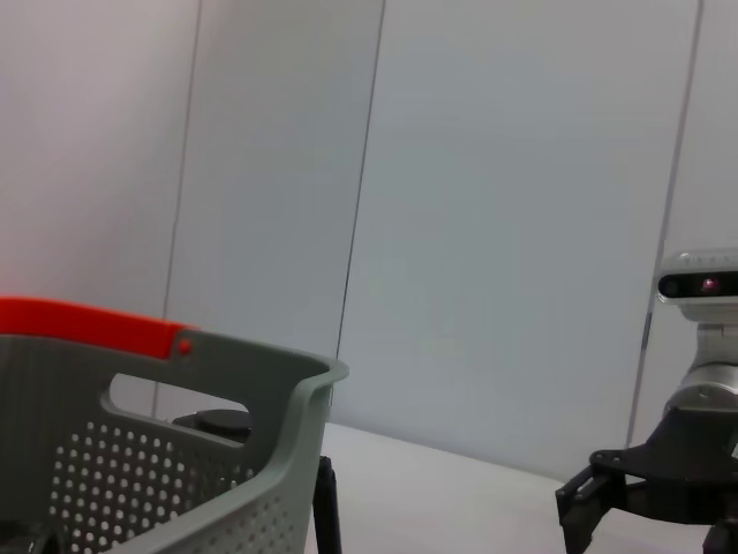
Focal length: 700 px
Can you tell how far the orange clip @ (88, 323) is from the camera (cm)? About 45.6 centimeters.
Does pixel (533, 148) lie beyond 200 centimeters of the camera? no
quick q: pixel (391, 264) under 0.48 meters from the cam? no
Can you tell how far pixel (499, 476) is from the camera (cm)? Its depth is about 84.1 centimeters.
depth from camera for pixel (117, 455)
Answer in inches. About 17.6 inches from the camera.
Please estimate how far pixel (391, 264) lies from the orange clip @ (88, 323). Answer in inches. Estimated: 21.0 inches.
